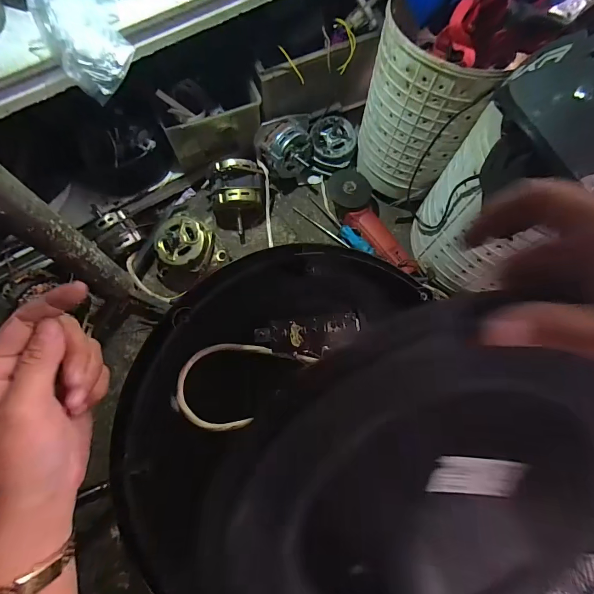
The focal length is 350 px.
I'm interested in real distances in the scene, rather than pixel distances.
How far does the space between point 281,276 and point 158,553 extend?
232 mm

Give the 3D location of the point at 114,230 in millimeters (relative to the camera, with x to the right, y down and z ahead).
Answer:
(-385, -144, 722)

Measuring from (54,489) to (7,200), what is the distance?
1.180 ft

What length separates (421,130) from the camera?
0.64m

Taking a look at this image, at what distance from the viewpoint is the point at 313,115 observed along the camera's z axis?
843 mm

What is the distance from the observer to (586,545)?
255mm

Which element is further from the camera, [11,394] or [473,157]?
[473,157]

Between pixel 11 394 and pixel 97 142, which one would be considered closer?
pixel 11 394

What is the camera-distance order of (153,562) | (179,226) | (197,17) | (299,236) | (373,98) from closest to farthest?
(153,562), (197,17), (373,98), (179,226), (299,236)

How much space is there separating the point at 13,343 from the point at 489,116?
0.62 meters

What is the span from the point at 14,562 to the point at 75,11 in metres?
0.59

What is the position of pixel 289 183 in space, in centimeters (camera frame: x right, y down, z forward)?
(-2.2, -29.3, 87.8)

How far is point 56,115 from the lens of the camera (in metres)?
0.61

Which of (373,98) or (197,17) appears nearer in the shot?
(197,17)

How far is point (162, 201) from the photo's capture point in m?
0.84

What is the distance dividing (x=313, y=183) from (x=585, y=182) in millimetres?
589

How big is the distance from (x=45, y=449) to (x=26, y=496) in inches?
1.01

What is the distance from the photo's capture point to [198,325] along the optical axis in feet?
0.95

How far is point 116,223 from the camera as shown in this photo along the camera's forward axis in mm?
729

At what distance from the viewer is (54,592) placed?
0.736 ft

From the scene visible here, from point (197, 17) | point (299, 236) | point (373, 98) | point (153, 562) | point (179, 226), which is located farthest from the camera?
point (299, 236)

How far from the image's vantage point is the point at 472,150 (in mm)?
537

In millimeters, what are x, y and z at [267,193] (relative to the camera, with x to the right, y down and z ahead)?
(-73, -251, 823)
